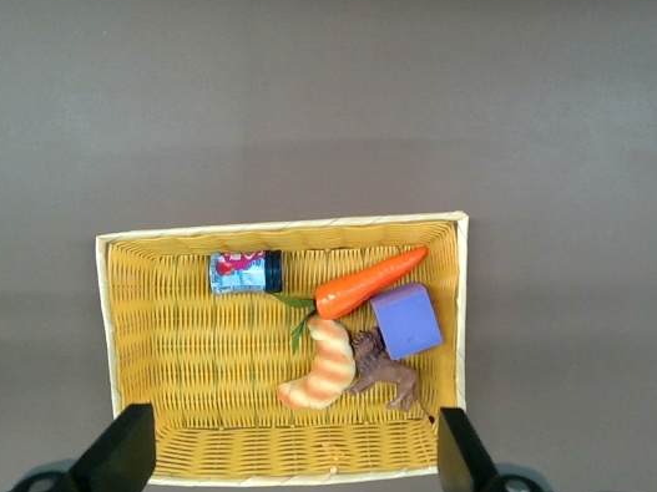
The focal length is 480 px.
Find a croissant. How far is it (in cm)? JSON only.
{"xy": [318, 389], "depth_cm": 55.0}
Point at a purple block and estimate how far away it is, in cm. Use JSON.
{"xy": [403, 309], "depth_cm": 52.6}
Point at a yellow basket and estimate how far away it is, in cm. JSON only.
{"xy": [201, 355], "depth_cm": 57.6}
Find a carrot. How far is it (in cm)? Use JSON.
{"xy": [345, 293], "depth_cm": 53.5}
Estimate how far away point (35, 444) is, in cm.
58.5
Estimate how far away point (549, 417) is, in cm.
59.1
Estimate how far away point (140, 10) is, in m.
0.536
